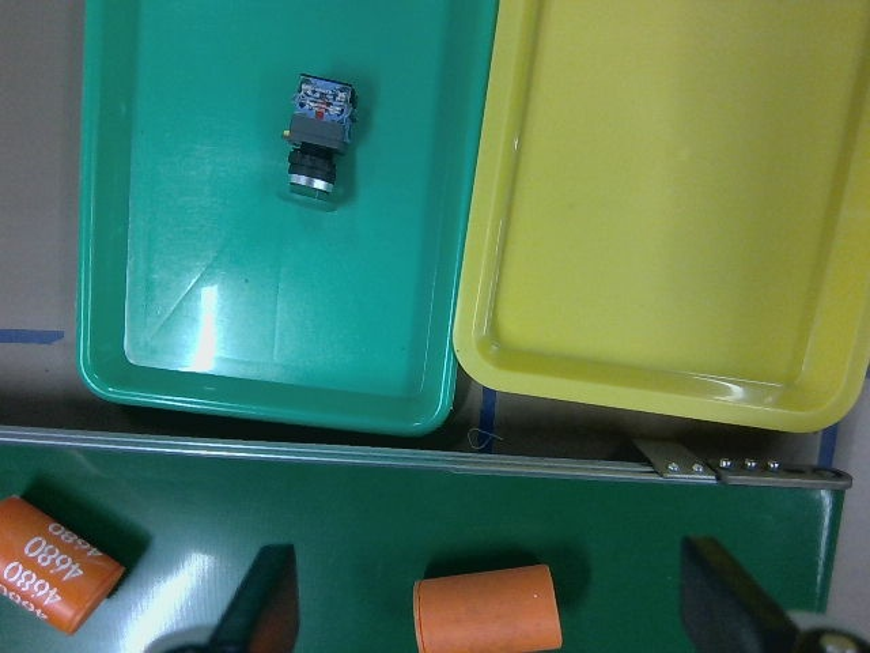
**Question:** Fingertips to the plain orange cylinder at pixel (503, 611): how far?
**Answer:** approx 22.8 cm

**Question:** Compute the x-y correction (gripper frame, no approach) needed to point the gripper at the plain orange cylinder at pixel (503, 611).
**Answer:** right: 2.4 cm / down: 12.5 cm

